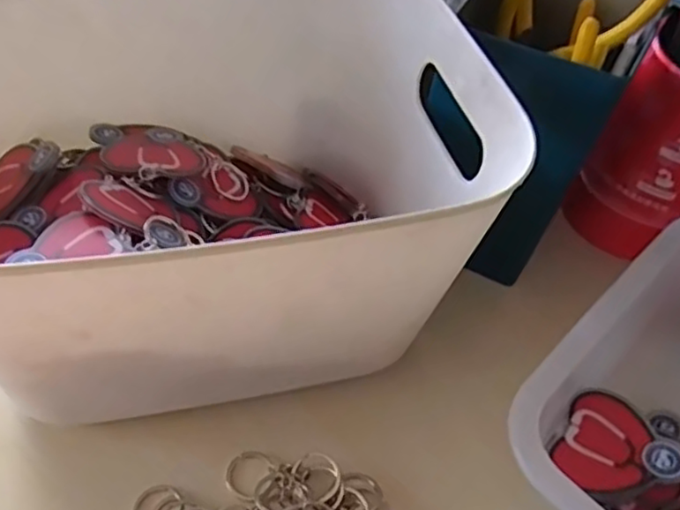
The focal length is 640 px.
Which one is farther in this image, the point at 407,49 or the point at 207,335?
the point at 407,49

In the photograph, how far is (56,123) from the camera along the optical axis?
33.9cm

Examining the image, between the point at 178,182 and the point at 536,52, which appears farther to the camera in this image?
the point at 536,52

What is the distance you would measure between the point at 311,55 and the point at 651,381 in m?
0.251

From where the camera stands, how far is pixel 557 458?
0.308 meters

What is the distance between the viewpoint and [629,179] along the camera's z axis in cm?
40.8

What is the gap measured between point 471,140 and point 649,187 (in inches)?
5.99

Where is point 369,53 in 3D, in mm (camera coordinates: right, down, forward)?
(14, -108, 356)

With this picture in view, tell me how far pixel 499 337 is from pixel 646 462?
109mm

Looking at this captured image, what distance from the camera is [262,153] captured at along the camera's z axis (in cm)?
40.4

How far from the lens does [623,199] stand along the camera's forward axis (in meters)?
0.418

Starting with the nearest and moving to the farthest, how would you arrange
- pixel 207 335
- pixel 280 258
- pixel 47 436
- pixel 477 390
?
pixel 280 258 < pixel 207 335 < pixel 47 436 < pixel 477 390

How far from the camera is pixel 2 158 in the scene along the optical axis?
33.4cm

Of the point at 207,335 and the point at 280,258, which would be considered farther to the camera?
the point at 207,335

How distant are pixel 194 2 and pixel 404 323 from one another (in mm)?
190

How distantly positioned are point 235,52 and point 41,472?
0.802ft

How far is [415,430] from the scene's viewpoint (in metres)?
0.342

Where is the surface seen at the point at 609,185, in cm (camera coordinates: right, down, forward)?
(16.2, -4.1, 42.1)

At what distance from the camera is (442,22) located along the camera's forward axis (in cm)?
31.8

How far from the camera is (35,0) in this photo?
28.4 cm

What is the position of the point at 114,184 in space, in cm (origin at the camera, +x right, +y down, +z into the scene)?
(-11.0, -3.4, 30.2)

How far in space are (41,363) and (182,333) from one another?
0.062 meters

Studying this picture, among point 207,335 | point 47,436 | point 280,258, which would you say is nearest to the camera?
point 280,258
